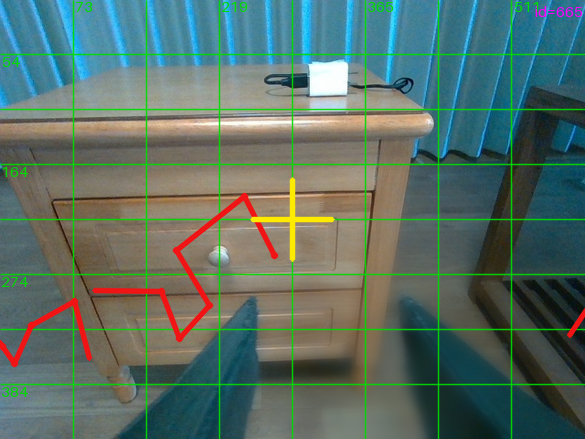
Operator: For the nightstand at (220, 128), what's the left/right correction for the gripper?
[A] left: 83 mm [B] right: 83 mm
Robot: A
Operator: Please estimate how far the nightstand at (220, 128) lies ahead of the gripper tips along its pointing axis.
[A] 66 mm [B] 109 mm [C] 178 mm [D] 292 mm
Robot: D
